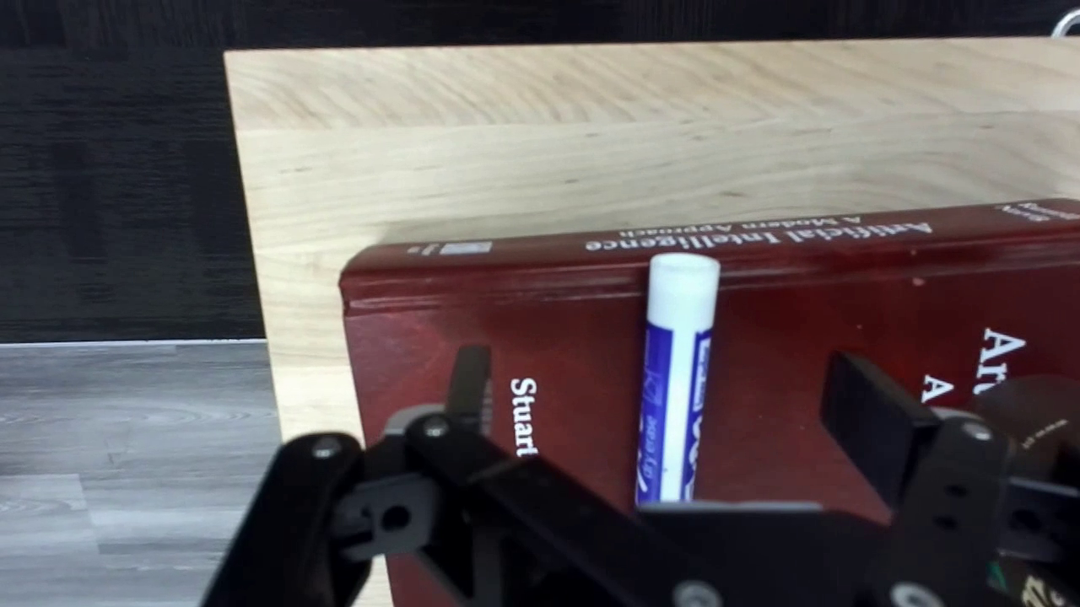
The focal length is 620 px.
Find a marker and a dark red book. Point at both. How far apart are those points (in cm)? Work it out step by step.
Marker: at (679, 378), depth: about 17.2 cm
Dark red book: at (777, 355), depth: about 18.8 cm
Gap across the image: about 3.4 cm
Depth gap = 18.8 - 17.2 = 1.6 cm
Straight-line distance = sqrt(gap across the image^2 + depth gap^2) = sqrt(3.4^2 + 1.6^2) = 3.8 cm
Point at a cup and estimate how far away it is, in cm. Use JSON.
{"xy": [1034, 418], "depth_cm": 17.2}
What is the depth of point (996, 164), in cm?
21.2
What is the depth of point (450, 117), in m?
0.206
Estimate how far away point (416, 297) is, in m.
0.182
